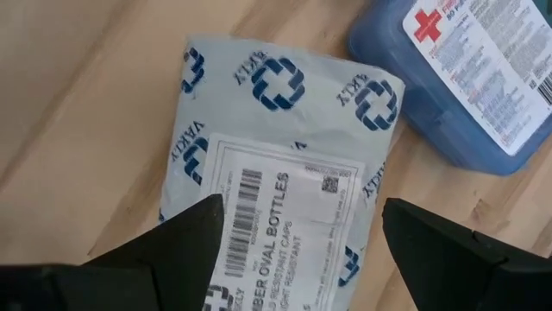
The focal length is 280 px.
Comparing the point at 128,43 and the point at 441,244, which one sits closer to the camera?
the point at 441,244

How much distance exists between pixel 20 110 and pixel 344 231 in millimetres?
182

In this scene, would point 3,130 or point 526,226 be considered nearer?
point 3,130

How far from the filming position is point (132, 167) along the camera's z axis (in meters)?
0.156

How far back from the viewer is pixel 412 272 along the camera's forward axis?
0.086m

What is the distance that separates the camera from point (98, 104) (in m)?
0.148

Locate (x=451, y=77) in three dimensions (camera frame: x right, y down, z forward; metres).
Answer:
(0.106, -0.050, 0.170)

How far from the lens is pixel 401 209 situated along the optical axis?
3.61 inches

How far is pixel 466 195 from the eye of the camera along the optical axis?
0.673ft

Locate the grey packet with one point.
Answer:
(285, 148)

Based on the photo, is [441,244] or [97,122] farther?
[97,122]

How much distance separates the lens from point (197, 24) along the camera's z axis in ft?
0.500

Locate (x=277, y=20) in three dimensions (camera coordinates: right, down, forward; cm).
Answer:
(-0.1, -7.9, 16.1)

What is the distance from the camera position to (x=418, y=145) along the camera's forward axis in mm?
191

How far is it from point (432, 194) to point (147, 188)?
0.190m

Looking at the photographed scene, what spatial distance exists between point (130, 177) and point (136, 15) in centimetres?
8.7

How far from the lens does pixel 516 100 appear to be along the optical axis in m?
0.182
